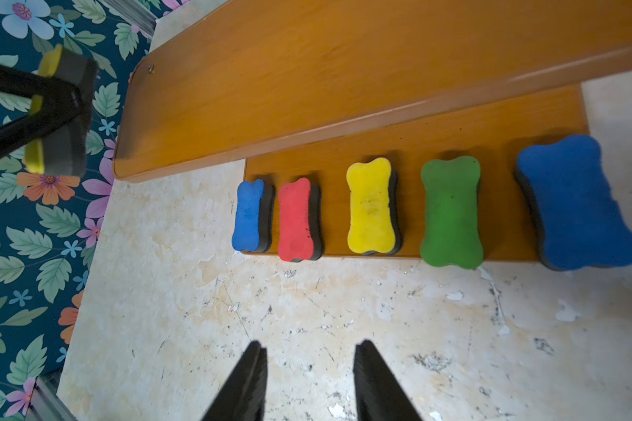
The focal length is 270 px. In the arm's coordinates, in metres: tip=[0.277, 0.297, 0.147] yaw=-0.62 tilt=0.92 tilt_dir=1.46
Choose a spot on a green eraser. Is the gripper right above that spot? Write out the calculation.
Green eraser: at (450, 245)
Spot straight below the gripper: (399, 322)
Offset right in the image ≈ 0.044 m
Offset up in the image ≈ 0.047 m
Image right, in the arm's axes = (cos(yaw), sin(yaw)) = (cos(-0.62), sin(-0.62)) = (0.814, -0.581)
Image up, in the arm's axes = (-sin(yaw), cos(yaw)) = (0.581, 0.814)
Move = offset right · image right + offset up · image up = 0.044 · (0.814, -0.581) + 0.047 · (0.581, 0.814) = (0.063, 0.013) m
Goal = tip + move = (0.277, 0.297) + (0.063, 0.013) = (0.340, 0.310) m
Length of the move = √(0.063² + 0.013²) = 0.064 m
Lined up (within 0.02 m)? 0.064 ≥ 0.02, so no
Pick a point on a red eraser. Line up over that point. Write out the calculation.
Red eraser: at (299, 195)
Spot straight below the gripper: (399, 322)
Offset right in the image ≈ -0.072 m
Offset up in the image ≈ 0.100 m
Image right, in the arm's axes = (cos(yaw), sin(yaw)) = (cos(-0.62), sin(-0.62)) = (0.814, -0.581)
Image up, in the arm's axes = (-sin(yaw), cos(yaw)) = (0.581, 0.814)
Move = offset right · image right + offset up · image up = -0.072 · (0.814, -0.581) + 0.100 · (0.581, 0.814) = (-0.001, 0.123) m
Goal = tip + move = (0.277, 0.297) + (-0.001, 0.123) = (0.276, 0.420) m
Length of the move = √((-0.001)² + 0.123²) = 0.123 m
Lined up before moving (within 0.02 m)? 0.123 ≥ 0.02, so no
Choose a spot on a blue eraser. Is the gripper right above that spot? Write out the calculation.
Blue eraser: at (585, 235)
Spot straight below the gripper: (399, 322)
Offset right in the image ≈ 0.108 m
Offset up in the image ≈ 0.047 m
Image right, in the arm's axes = (cos(yaw), sin(yaw)) = (cos(-0.62), sin(-0.62)) = (0.814, -0.581)
Image up, in the arm's axes = (-sin(yaw), cos(yaw)) = (0.581, 0.814)
Move = offset right · image right + offset up · image up = 0.108 · (0.814, -0.581) + 0.047 · (0.581, 0.814) = (0.115, -0.024) m
Goal = tip + move = (0.277, 0.297) + (0.115, -0.024) = (0.392, 0.273) m
Length of the move = √(0.115² + (-0.024)²) = 0.117 m
Lined up (within 0.02 m)? 0.117 ≥ 0.02, so no
